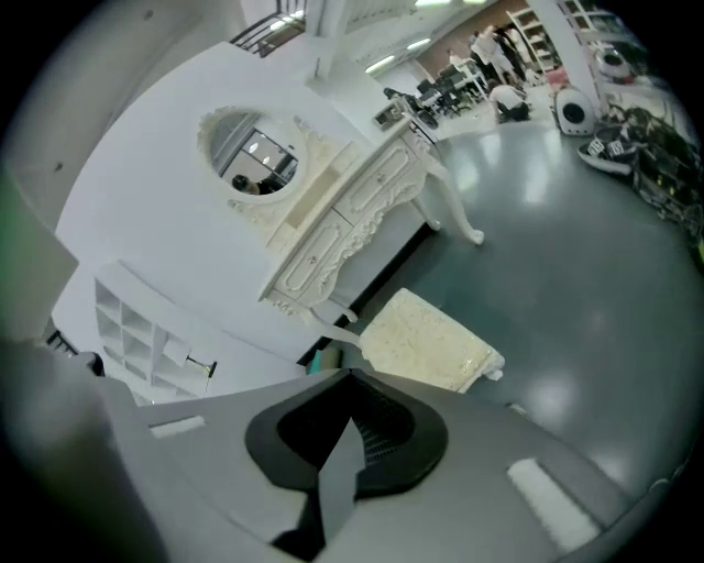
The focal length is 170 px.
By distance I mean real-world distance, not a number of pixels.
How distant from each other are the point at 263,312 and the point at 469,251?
142.0cm

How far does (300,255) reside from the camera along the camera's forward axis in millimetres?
604

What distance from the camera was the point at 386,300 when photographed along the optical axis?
1187mm

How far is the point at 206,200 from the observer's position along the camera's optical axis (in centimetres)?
69.1

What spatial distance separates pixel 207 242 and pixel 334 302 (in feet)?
2.978

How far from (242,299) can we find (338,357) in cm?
79.3

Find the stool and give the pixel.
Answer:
(427, 341)

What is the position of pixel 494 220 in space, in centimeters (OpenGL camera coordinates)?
(87.4, 41.1, -80.1)

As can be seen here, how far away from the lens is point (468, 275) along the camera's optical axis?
0.815 meters

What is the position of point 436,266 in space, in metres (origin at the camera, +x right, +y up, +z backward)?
(0.539, 0.131, -1.004)

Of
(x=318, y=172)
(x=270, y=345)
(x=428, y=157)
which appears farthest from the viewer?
(x=270, y=345)

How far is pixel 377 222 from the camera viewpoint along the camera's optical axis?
0.635 m

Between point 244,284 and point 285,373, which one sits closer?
point 244,284

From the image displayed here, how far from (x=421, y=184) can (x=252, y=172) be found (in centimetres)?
87.0

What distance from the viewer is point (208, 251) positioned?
815mm

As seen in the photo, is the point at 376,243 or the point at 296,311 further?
the point at 376,243

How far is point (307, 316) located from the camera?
2.433ft

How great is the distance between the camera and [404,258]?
4.060 ft
